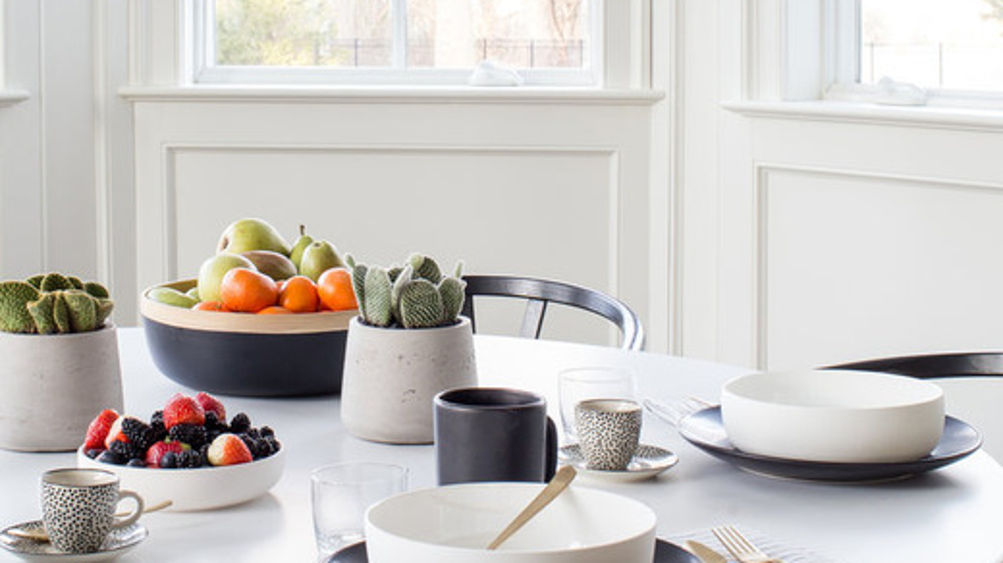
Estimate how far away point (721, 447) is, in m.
1.679
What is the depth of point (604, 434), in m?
1.690
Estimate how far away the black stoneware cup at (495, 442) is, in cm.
151.5
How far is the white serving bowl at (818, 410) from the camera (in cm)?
169.5
